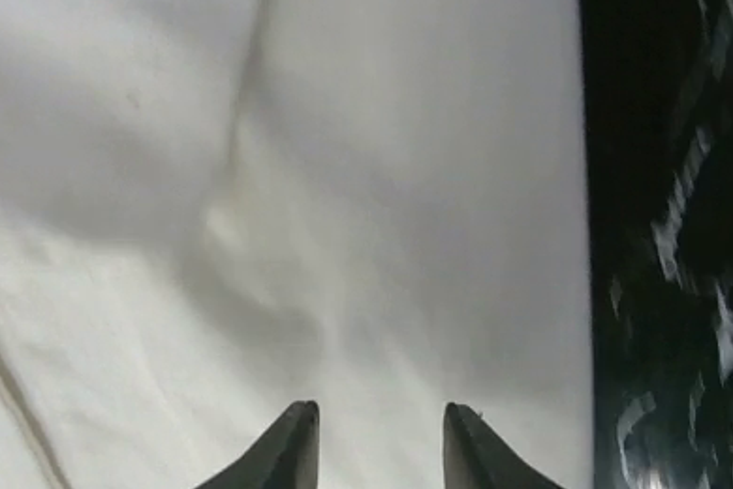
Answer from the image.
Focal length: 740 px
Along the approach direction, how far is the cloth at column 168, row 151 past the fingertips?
About 38 mm.
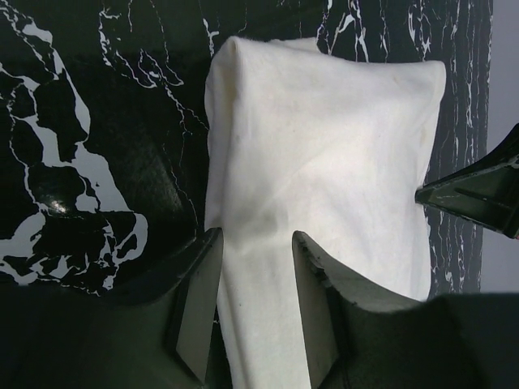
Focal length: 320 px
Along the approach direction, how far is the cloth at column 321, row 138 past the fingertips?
About 60 mm.
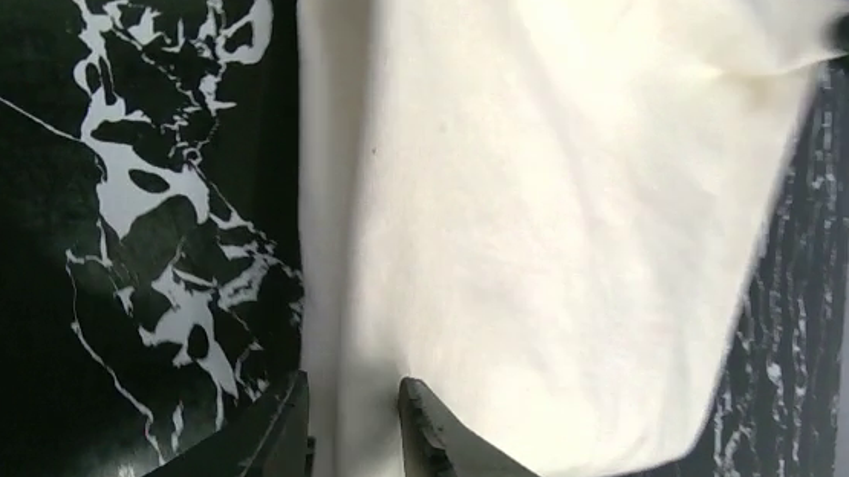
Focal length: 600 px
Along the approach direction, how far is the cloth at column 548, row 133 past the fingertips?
About 102 mm.
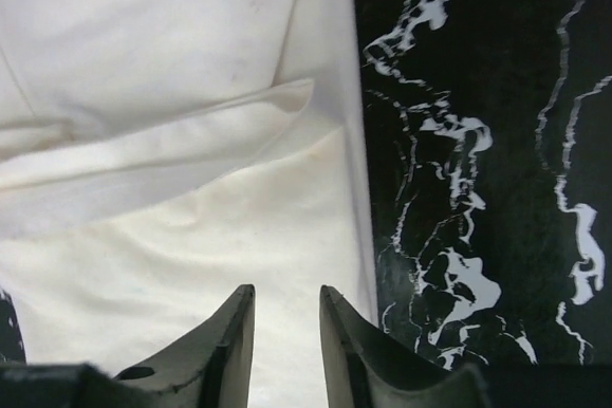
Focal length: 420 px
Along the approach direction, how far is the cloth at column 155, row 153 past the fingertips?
About 75 mm.
